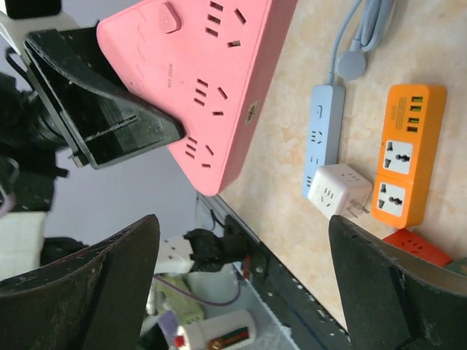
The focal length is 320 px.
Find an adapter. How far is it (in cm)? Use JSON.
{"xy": [340, 191], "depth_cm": 39.4}
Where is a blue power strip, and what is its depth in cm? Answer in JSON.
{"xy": [325, 113], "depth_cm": 44.5}
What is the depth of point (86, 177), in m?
0.802
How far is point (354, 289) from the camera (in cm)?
11.4
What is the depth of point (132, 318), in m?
0.113
